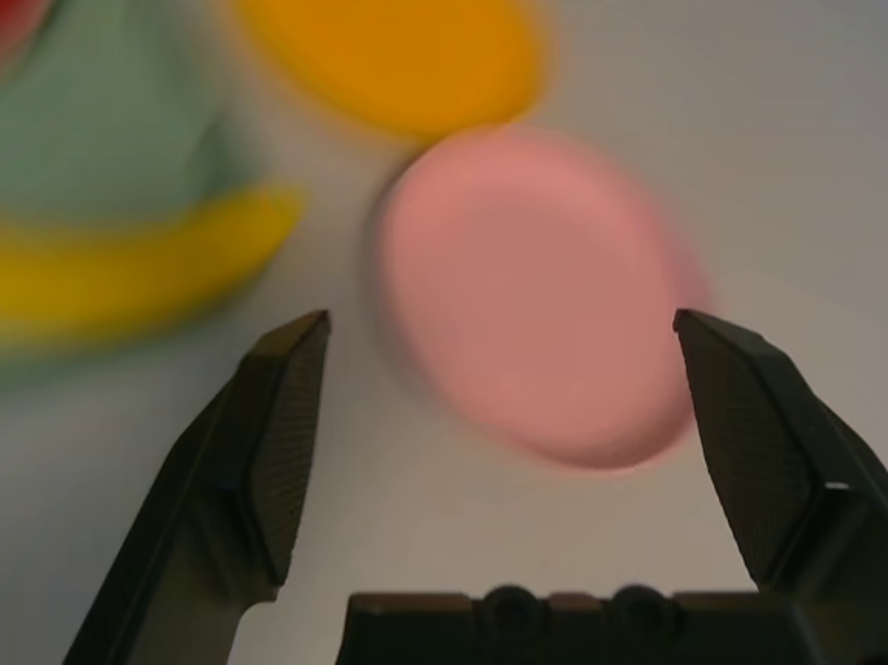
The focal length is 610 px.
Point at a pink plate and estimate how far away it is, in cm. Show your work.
Location: (534, 273)
Edges: (414, 164), (682, 432)
Apparent size = √((682 − 414)² + (432 − 164)²) = 379 px
Real size ≈ 18.9 cm
Depth = focal length × real size ÷ apparent size = 610 × 18.9 ÷ 379 = 30.4 cm
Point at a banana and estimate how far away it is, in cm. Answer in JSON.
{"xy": [80, 265], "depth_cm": 23.8}
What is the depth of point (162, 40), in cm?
31.3
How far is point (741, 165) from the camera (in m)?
0.422
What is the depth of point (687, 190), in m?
0.396
